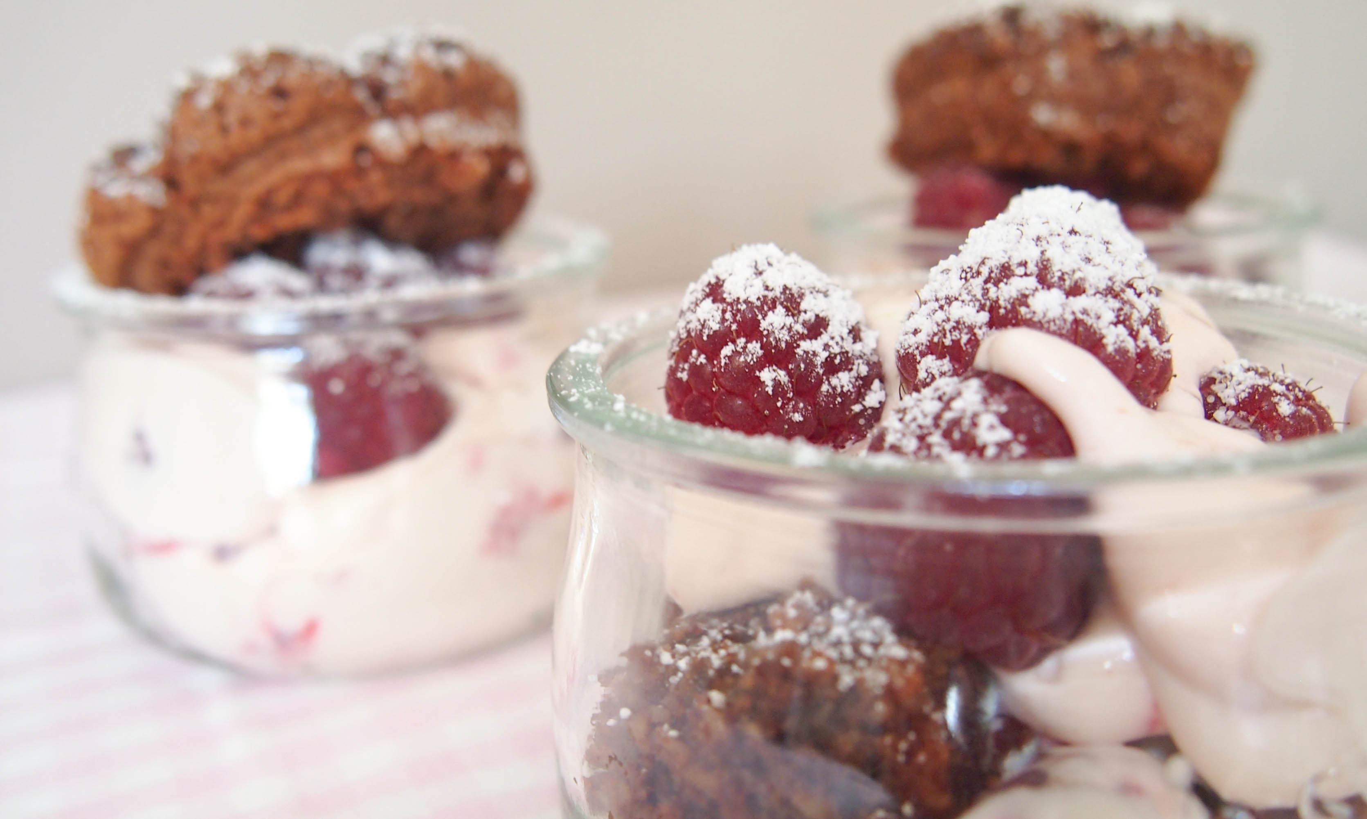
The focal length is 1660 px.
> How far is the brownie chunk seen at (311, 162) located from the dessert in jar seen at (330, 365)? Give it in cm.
Straight line: 3.4 cm.
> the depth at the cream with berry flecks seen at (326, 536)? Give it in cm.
I'd say 23.5 cm.
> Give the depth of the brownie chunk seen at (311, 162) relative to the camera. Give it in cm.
Somewhere near 24.9 cm.
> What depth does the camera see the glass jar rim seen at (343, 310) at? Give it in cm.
23.5 cm or so.
